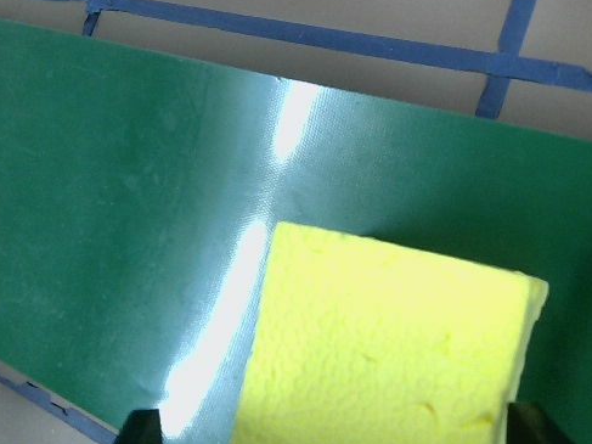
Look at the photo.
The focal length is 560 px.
Prompt: From where the camera stands, is pixel (429, 321) or pixel (326, 76) closer? Use a full sentence.
Response: In the depth comparison of pixel (429, 321) and pixel (326, 76), the closer one is pixel (429, 321).

Prompt: Give the depth of pixel (72, 67) relative to the camera. [mm] Use a full sentence.
Response: The estimated depth of pixel (72, 67) from the camera is 250 mm.

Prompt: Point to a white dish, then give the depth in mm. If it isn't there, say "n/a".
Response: n/a

Prompt: Given the yellow foam block near (383, 374) and pixel (464, 236), return the one closer to the camera. Use a full sentence. If it isn't there, say "n/a".
Response: Of the yellow foam block near (383, 374) and pixel (464, 236), the one in front from the camera's view is the yellow foam block near (383, 374).

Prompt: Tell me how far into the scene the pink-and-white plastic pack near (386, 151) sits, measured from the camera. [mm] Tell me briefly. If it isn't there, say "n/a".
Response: n/a

